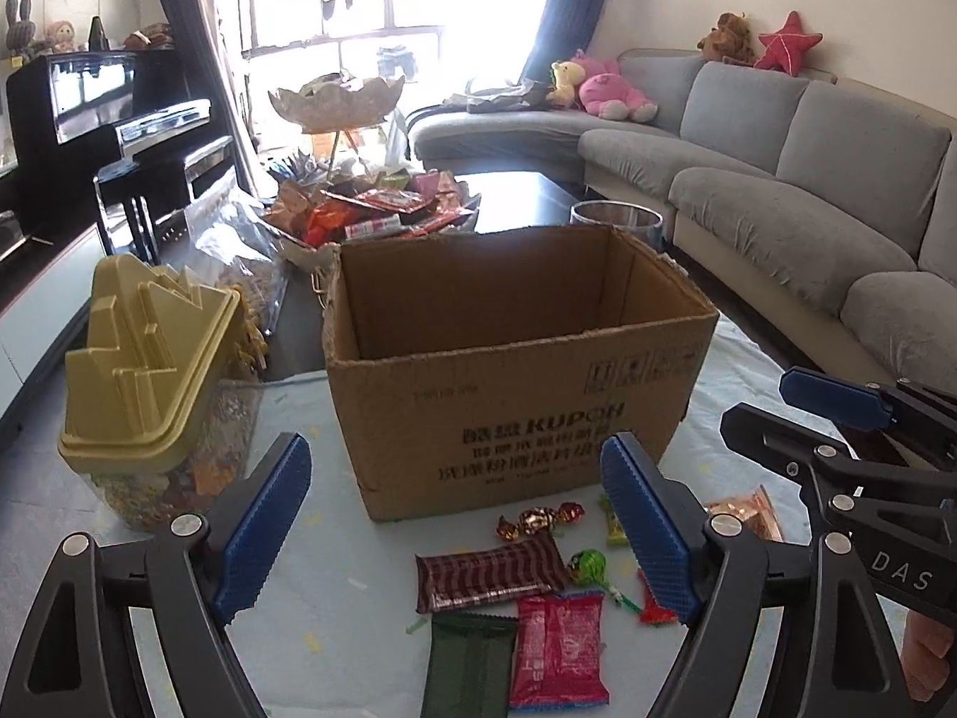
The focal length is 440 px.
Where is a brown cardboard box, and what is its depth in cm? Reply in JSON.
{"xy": [486, 362], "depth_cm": 21.0}
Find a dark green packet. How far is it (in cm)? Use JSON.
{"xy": [470, 652], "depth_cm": 19.6}
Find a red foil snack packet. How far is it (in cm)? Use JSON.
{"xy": [529, 566], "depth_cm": 24.1}
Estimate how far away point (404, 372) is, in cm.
20.5
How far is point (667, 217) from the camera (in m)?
1.29
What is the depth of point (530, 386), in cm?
22.4
